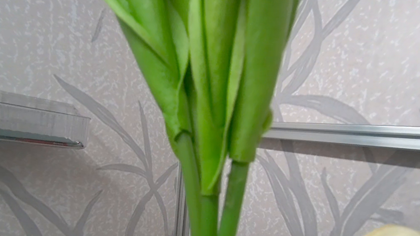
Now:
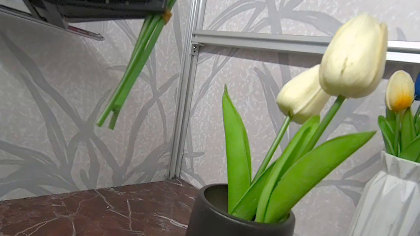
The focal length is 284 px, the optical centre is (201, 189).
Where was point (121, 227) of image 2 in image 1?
out of view
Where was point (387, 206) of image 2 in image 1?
out of view
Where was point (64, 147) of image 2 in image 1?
out of view
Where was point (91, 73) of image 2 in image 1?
[79, 176]
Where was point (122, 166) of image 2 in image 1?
out of view
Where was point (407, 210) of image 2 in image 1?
out of view
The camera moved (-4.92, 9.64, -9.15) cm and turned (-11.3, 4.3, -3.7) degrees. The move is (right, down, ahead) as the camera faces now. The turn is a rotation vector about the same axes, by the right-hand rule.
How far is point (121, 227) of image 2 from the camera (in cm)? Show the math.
Same point in image 1: out of view, so can't triangulate
Depth ≈ 56.6 cm
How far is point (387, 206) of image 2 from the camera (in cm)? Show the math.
Same point in image 1: out of view, so can't triangulate
Depth ≈ 38.2 cm
